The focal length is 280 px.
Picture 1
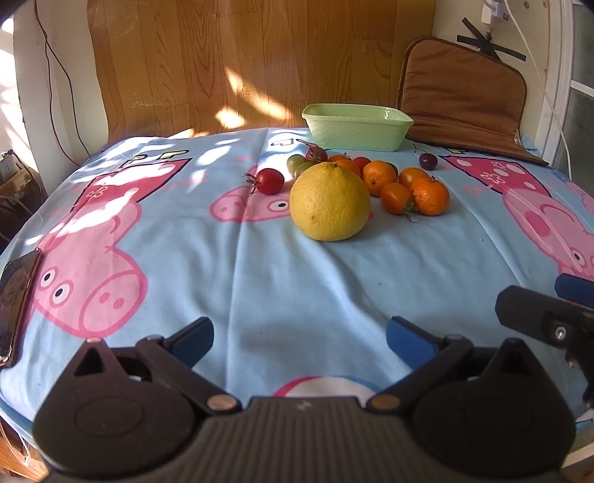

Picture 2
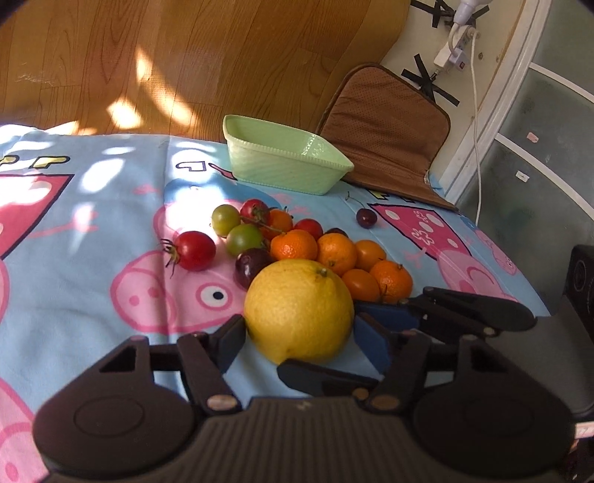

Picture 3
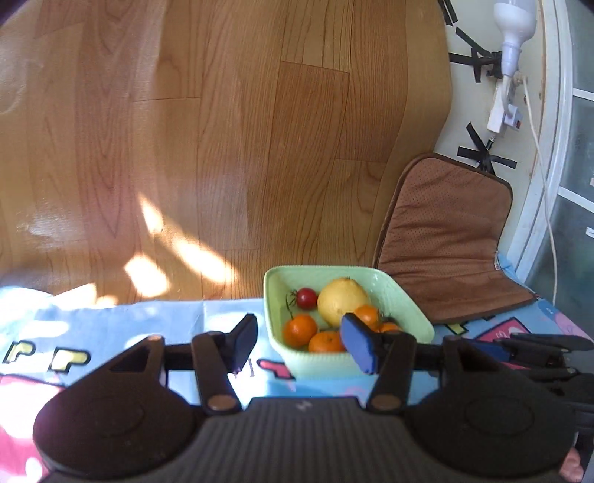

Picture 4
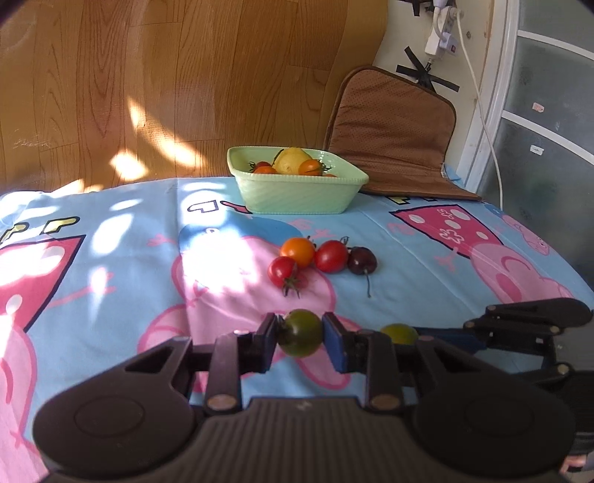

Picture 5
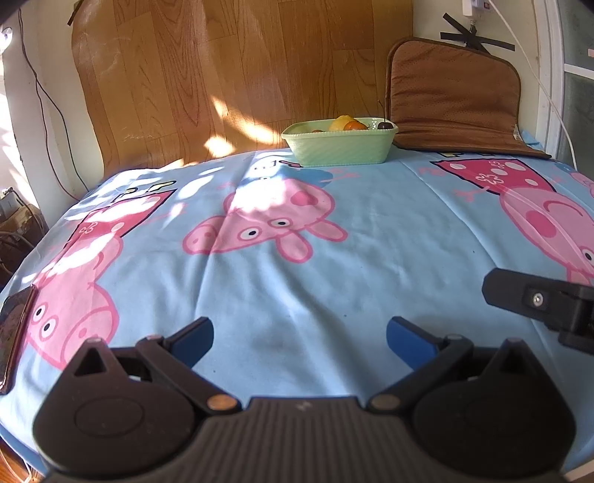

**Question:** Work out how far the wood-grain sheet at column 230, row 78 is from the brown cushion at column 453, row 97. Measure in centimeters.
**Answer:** Looks like 47.4 centimeters.

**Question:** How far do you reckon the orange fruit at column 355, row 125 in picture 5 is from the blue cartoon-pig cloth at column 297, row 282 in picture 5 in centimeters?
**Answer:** The distance is about 28.0 centimeters.

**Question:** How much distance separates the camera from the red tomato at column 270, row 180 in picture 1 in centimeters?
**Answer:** The camera is 27.6 centimeters from the red tomato at column 270, row 180 in picture 1.

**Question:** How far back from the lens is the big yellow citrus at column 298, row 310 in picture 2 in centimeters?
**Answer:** About 13.6 centimeters.

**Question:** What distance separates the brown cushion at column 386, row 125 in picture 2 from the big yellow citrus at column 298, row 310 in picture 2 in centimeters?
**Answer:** Looks like 54.4 centimeters.

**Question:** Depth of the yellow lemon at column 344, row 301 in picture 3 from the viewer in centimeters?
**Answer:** I'd say 30.7 centimeters.

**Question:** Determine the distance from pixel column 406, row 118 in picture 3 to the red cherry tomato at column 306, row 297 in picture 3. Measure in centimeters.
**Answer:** That's roughly 28.4 centimeters.

